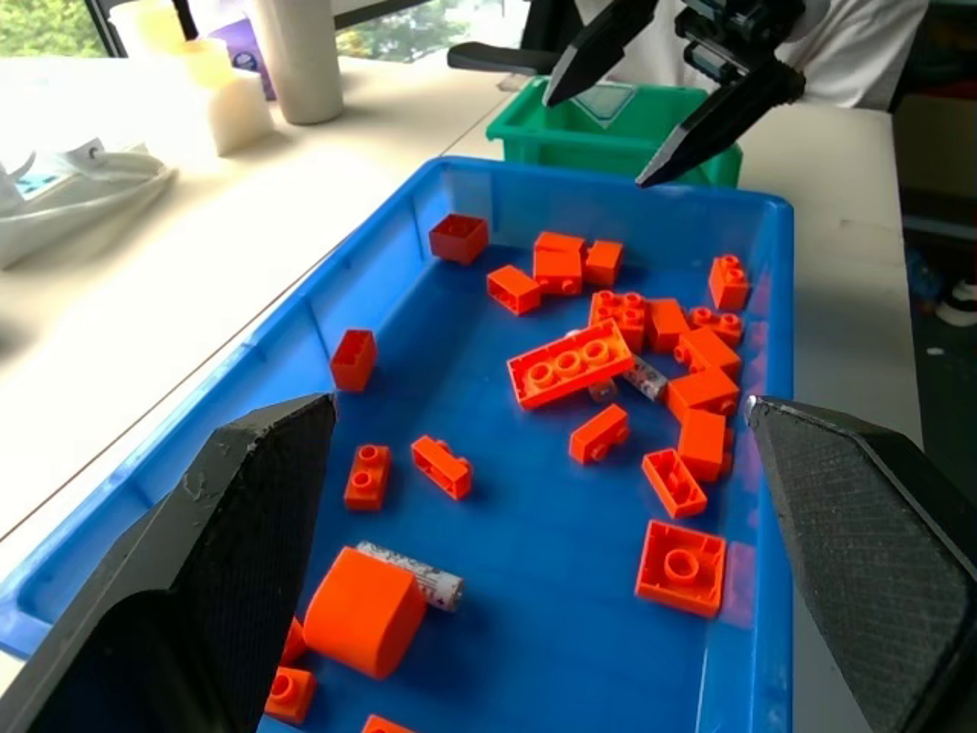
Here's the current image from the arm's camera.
- the big orange block distance from lens: 20.0 cm
- the big orange block measured width: 3.8 cm
